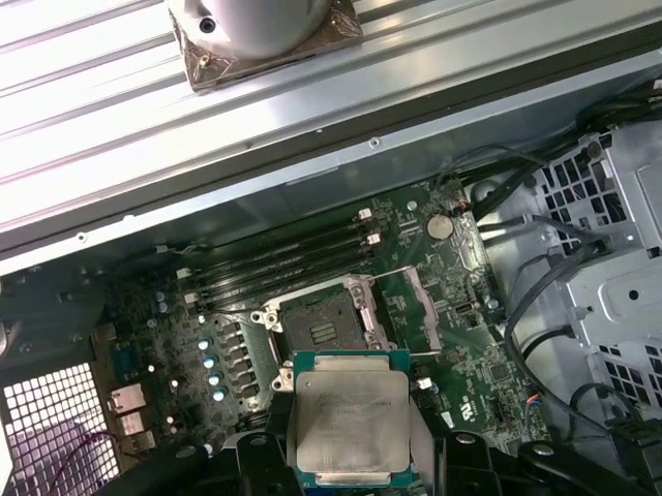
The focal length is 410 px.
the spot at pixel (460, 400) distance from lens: 31.8 cm.
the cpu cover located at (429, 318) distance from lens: 32.2 cm.
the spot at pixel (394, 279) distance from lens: 32.6 cm.
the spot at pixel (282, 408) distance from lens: 14.2 cm.
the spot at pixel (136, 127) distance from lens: 36.7 cm.
